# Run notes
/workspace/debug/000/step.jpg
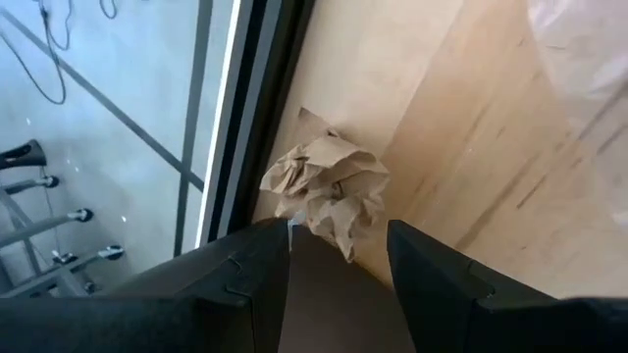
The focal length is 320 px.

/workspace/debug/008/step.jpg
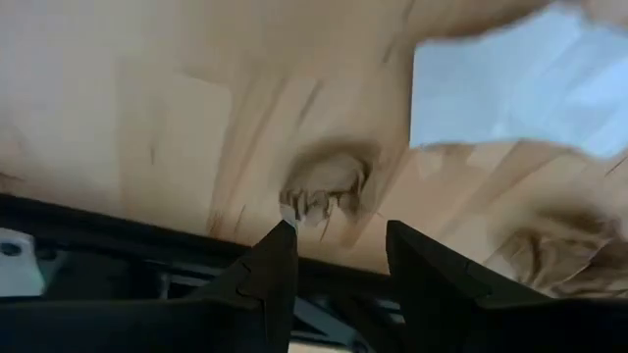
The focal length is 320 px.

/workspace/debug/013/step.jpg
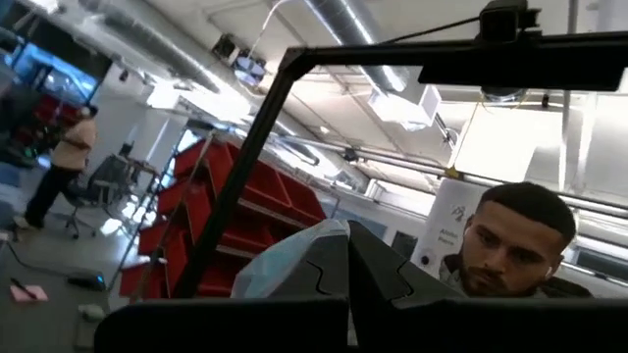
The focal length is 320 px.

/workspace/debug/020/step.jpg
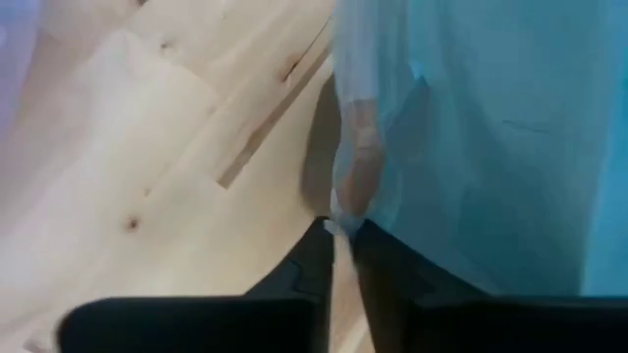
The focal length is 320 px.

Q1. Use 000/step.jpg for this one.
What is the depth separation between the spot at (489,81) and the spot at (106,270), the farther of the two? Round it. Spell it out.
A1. nine feet

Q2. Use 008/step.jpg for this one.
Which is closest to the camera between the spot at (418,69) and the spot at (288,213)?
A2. the spot at (418,69)

